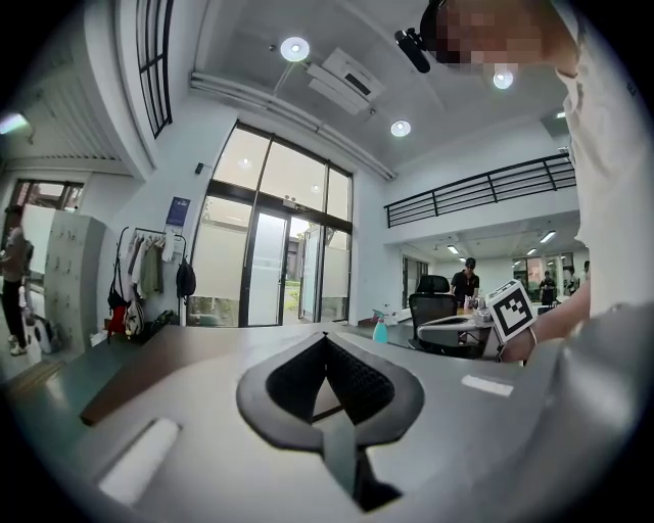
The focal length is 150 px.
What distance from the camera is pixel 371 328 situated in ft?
11.13

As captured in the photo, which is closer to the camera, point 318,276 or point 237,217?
point 237,217

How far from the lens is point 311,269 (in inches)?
138.47

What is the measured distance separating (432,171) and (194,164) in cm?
535.3

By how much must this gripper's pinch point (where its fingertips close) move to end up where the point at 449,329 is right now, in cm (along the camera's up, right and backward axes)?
(-5.1, 17.2, -7.2)

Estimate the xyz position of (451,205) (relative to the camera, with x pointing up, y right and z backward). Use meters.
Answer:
(1.293, 3.011, -3.056)

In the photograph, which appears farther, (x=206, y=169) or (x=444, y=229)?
(x=444, y=229)

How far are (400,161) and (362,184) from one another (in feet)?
5.38

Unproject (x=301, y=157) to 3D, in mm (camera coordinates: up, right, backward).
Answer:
(2476, -603, -3367)

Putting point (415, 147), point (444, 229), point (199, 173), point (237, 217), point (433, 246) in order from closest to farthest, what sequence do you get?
point (199, 173) < point (237, 217) < point (444, 229) < point (415, 147) < point (433, 246)

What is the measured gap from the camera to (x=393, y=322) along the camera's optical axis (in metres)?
3.93

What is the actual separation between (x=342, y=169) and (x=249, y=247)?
3.41 meters

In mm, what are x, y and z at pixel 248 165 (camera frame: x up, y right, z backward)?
(1854, -1545, -2621)

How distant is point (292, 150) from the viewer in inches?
127.03

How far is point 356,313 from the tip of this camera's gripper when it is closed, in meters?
3.76

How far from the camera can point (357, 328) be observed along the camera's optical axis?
340.5 cm

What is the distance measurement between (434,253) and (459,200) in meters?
3.08

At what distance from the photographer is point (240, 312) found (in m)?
2.39

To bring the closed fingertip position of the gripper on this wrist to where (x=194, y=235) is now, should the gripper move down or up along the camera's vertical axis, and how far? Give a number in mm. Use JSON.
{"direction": "up", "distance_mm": 429}

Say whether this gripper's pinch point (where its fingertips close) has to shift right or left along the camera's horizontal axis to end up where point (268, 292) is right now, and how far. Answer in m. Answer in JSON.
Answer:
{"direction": "left", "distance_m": 1.091}

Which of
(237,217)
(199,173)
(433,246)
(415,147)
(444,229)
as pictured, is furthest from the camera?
(433,246)

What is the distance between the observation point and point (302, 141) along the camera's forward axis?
3.20 m

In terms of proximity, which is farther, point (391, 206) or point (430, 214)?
point (391, 206)

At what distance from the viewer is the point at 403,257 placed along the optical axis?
5214 mm

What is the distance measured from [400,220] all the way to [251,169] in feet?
13.14

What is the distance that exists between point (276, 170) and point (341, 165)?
2.00 metres

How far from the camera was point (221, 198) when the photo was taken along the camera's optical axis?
91.83 inches
